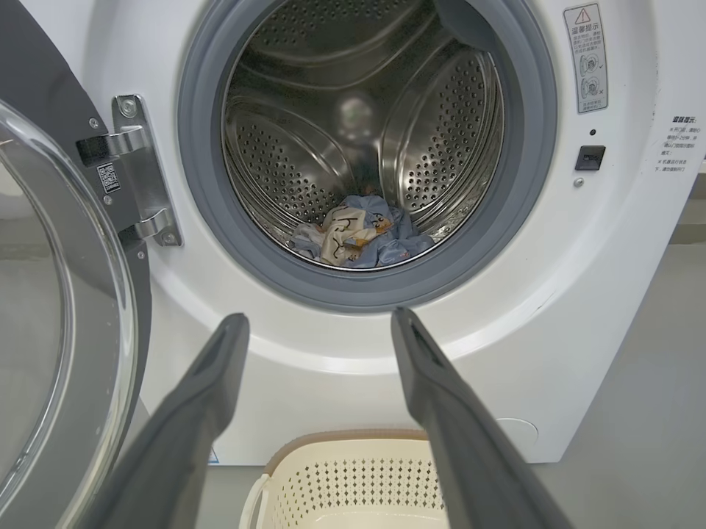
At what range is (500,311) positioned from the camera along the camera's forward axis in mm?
386

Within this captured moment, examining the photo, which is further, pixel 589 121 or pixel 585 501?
pixel 585 501

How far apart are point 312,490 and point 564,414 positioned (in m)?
0.325

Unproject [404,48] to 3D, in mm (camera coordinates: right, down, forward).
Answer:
(75, -318, 522)

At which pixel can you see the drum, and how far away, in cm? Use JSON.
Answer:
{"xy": [301, 147], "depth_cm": 60.1}

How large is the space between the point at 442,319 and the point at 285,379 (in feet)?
0.613

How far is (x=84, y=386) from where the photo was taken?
20.1 cm

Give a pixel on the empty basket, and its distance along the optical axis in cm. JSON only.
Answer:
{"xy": [338, 435], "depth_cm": 43.1}

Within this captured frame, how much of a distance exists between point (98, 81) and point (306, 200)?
40.2 cm

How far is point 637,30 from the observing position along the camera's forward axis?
253 mm

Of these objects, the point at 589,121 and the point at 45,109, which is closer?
the point at 45,109

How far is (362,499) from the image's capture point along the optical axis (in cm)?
47.1

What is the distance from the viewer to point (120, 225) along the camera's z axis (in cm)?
26.2

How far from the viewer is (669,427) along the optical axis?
57.6cm

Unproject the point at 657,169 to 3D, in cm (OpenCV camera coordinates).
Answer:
(24.8, -7.8, 29.8)

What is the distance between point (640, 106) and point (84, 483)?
0.438 meters

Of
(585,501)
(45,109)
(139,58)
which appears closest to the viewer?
(45,109)

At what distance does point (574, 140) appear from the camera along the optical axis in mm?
301

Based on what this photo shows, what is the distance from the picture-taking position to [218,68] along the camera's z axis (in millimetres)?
260

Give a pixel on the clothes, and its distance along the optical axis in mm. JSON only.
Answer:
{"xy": [361, 235], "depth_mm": 581}
